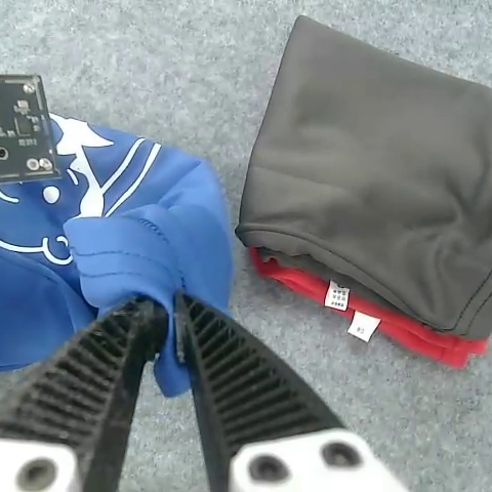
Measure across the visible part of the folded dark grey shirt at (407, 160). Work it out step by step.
Actual span ≈ 14.8 cm
Opposite edges: (351, 309), (440, 73)
Apparent span = sqrt((440 - 351)^2 + (309 - 73)^2) = 252 px
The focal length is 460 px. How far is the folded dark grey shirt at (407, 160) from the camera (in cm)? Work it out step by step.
Distance = focal length * actual span / apparent span = 460 * 14.8 / 252 = 27.0 cm
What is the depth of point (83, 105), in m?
0.29
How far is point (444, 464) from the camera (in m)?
0.30
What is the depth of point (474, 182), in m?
0.26
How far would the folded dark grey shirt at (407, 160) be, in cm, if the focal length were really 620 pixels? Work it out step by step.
Distance = focal length * actual span / apparent span = 620 * 14.8 / 252 = 36.4 cm
